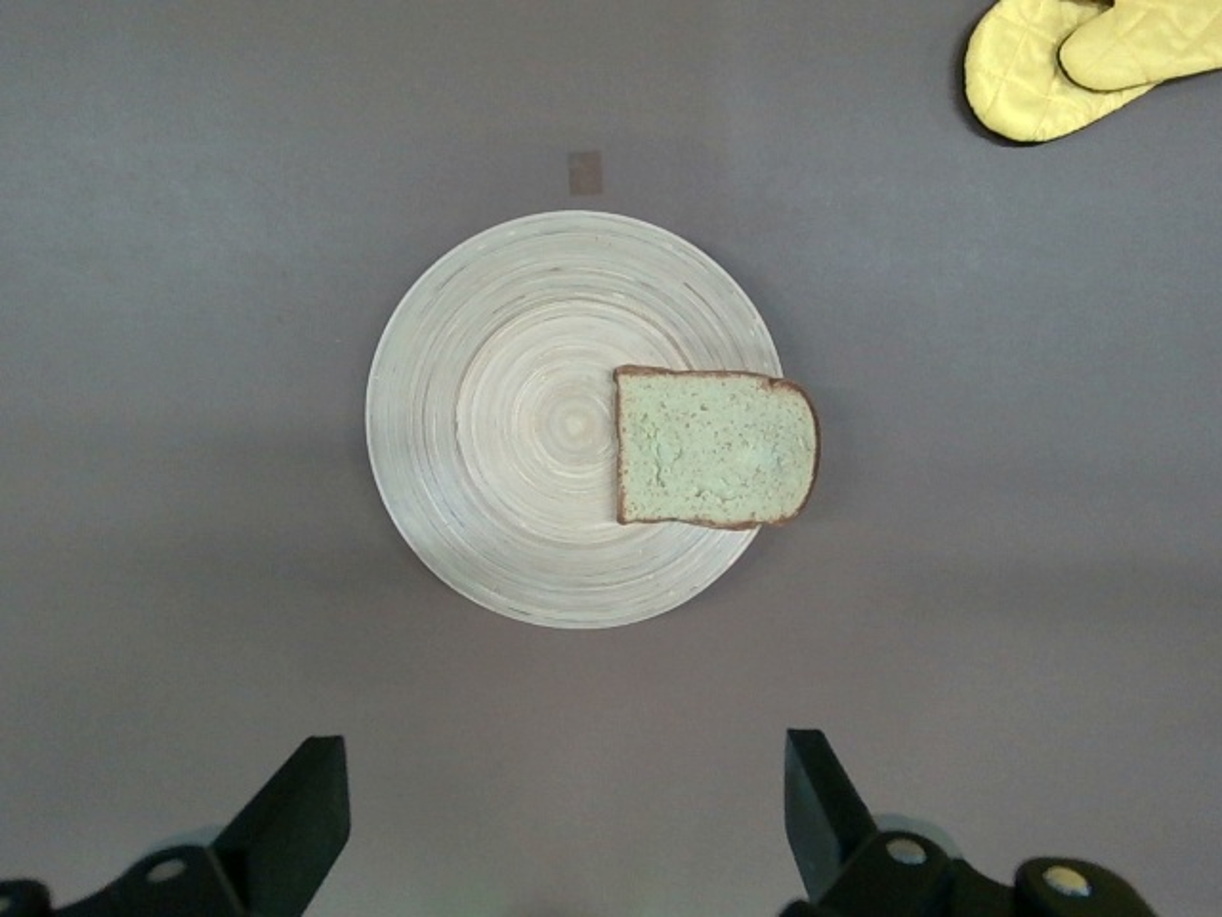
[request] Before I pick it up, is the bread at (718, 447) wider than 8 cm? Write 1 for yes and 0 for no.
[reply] 1
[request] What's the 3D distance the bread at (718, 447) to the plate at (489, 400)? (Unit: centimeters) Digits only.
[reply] 17.4
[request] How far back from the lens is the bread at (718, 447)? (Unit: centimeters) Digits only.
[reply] 51.6
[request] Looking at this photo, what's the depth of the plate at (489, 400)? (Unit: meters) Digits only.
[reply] 0.553
